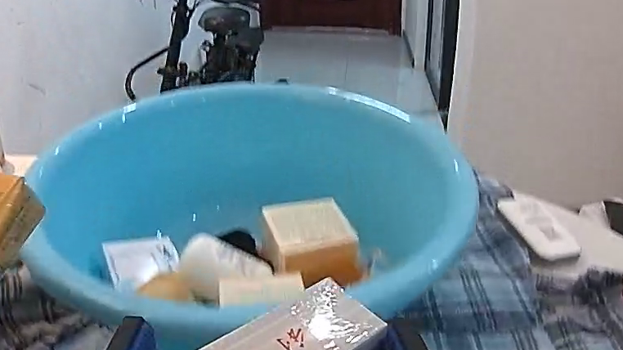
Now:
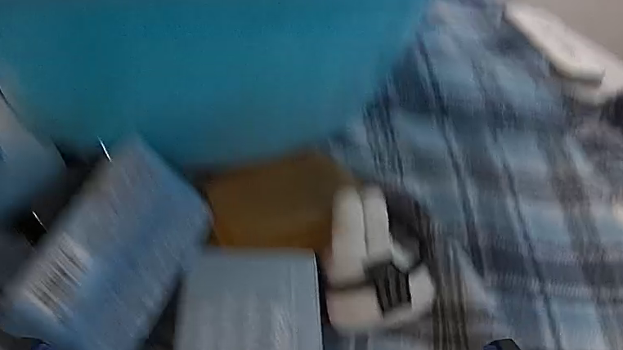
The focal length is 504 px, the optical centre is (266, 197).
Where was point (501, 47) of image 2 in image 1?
[489, 248]
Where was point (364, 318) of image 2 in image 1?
out of view
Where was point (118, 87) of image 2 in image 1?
out of view
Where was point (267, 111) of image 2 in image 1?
out of view
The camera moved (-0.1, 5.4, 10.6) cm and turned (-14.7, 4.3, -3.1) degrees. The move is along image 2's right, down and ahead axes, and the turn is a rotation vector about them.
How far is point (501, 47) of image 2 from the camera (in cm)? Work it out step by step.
Same point in image 1: (489, 248)
Lens distortion: too large to triangulate
Depth by eye ~ 33.5 cm
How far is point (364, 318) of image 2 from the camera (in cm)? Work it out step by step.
Same point in image 1: out of view, so can't triangulate
Depth by eye ~ 16.5 cm
